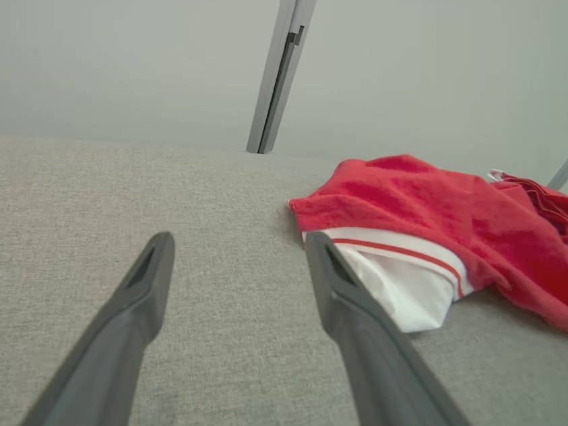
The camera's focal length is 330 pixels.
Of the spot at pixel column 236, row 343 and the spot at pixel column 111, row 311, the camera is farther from the spot at pixel column 236, row 343.
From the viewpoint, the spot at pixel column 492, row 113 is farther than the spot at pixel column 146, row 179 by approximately 60.1 cm.
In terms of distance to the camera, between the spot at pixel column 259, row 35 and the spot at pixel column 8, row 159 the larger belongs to the spot at pixel column 259, row 35.
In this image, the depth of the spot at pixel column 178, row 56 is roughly 57.2 cm.
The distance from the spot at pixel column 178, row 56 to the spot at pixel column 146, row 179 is 37.6 cm.
